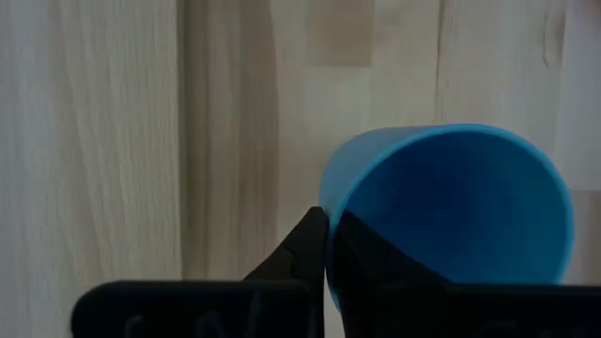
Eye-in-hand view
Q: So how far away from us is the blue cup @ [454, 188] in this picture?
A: Maybe 0.144 metres.
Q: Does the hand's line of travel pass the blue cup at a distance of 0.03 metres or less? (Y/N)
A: N.
